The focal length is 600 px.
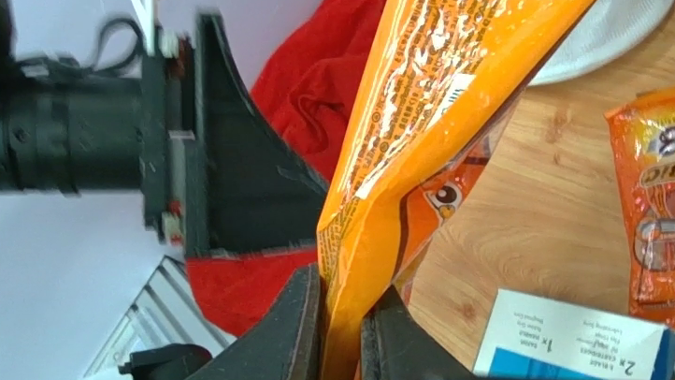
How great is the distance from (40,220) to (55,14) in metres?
0.221

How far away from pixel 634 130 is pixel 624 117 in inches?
0.45

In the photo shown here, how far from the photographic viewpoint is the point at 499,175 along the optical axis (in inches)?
20.20

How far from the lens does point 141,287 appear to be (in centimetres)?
77.0

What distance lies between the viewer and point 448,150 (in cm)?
11.2

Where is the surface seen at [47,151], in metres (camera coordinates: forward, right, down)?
(0.257, -0.124, -0.016)

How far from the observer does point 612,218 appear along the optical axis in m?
0.436

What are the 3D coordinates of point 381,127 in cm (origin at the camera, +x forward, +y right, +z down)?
(11.8, 0.9, -1.2)

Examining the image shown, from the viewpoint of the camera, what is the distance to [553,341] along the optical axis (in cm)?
38.6

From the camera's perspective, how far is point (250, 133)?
0.844 feet

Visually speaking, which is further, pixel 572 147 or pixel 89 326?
pixel 89 326

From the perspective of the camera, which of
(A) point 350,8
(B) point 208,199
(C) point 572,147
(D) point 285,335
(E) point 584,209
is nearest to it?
(D) point 285,335

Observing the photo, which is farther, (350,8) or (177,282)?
(177,282)

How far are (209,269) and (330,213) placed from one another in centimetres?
56.3

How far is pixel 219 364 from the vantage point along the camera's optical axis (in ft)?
0.293

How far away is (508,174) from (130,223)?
17.93 inches

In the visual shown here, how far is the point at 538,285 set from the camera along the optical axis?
44.7cm

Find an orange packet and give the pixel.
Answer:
(450, 90)
